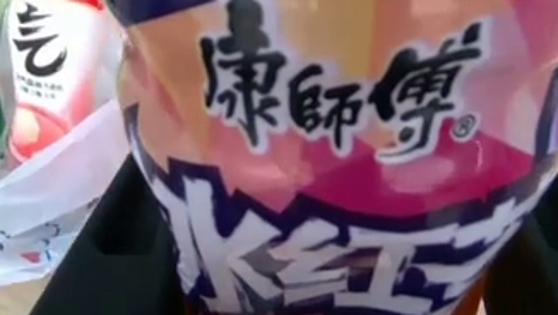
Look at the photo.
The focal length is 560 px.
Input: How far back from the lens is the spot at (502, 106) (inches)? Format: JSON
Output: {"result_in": 2.4}
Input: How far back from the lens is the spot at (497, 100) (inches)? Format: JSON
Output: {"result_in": 2.4}
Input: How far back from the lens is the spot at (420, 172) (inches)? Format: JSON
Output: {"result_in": 2.5}
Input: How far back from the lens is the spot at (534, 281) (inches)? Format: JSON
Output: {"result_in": 3.2}
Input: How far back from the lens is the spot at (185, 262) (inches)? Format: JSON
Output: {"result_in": 3.1}
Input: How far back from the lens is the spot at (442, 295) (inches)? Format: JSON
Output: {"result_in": 3.1}
